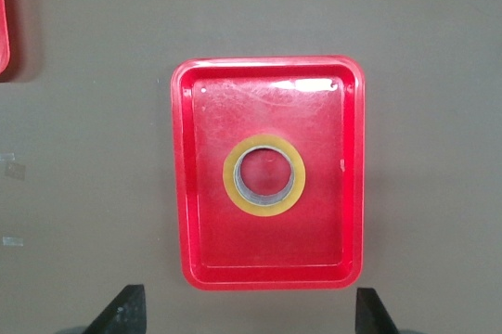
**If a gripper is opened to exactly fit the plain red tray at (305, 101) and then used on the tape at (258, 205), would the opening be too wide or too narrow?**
too wide

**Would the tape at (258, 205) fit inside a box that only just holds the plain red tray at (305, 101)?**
yes

